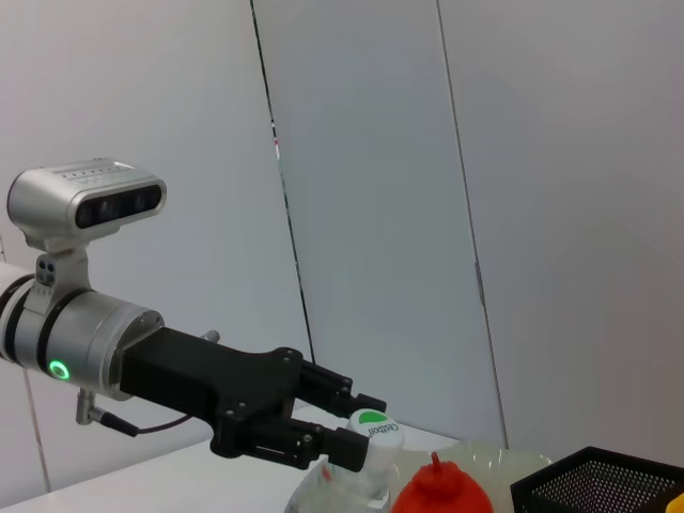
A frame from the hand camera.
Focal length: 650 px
Operator: How far is point (188, 405) from me, looking through this camera? No need to be exact. Write numbers in words.
Robot: Thirty-eight centimetres.
Operator: By how much does the camera's distance to point (615, 270) exceed its distance to point (523, 486)? No need to be exact. Write numbers in words.
Robot: Eighteen centimetres.
Operator: Give the 3D distance separating point (75, 43) and point (523, 486). No need to be exact. Write numbers in words.
Robot: Seventy-eight centimetres.
